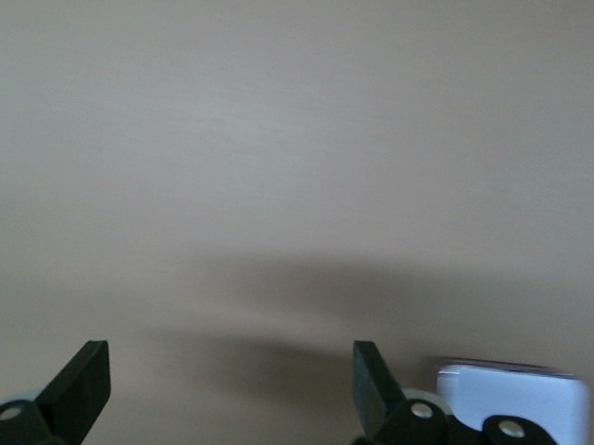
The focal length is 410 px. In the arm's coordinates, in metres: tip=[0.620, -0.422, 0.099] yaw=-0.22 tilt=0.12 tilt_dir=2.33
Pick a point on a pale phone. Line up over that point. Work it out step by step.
Pale phone: pixel (479, 389)
Where the gripper would land: (258, 285)
Gap right in the picture: about 0.136 m
Gap up in the picture: about -0.062 m
Picture right, in the arm's axes = (cos(yaw), sin(yaw)) = (cos(-0.22), sin(-0.22)) = (0.976, -0.218)
Picture up, in the arm's axes = (-sin(yaw), cos(yaw)) = (0.218, 0.976)
Move = gap right * picture right + gap up * picture up = 0.136 * (0.976, -0.218) + (-0.062) * (0.218, 0.976) = (0.119, -0.090) m
Target = tip + move = (0.620, -0.422) + (0.119, -0.090) = (0.739, -0.512) m
Distance to move = sqrt(0.119^2 + (-0.090)^2) = 0.149 m
Already lined up (within 0.02 m)? 0.149 >= 0.02, so no
